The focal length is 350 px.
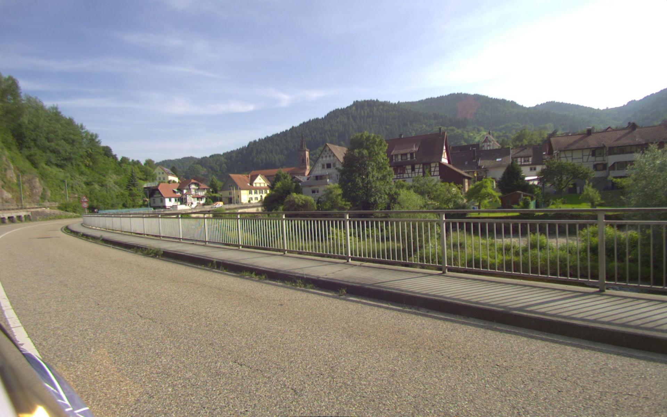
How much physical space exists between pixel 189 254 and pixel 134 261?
6.42 feet

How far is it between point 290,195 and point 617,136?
5738 cm

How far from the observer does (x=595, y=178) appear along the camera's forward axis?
59.6m

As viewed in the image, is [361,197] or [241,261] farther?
[361,197]

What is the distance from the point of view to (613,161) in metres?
57.3

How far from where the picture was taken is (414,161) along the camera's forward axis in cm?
6658

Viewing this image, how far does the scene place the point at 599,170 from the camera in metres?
59.5

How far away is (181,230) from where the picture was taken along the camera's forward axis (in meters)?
14.8

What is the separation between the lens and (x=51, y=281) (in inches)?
321

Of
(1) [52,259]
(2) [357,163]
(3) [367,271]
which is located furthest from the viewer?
(2) [357,163]

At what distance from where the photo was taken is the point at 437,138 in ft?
222

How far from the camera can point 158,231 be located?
16.6m

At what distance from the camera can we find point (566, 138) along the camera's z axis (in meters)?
64.5

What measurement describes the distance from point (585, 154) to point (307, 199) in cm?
4901

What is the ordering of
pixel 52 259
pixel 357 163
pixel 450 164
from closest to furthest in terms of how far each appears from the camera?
1. pixel 52 259
2. pixel 357 163
3. pixel 450 164

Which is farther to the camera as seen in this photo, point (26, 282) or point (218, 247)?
point (218, 247)

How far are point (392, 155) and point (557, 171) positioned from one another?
27664 millimetres

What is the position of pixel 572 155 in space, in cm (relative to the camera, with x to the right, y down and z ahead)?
(4303, -883, 6115)

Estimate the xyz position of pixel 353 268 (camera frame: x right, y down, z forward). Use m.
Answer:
(2.54, 6.04, 35.47)

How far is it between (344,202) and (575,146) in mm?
44741

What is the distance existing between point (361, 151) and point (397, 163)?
21720mm

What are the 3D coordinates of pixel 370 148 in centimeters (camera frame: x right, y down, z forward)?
(615, -835, 5103)

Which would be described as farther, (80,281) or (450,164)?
(450,164)
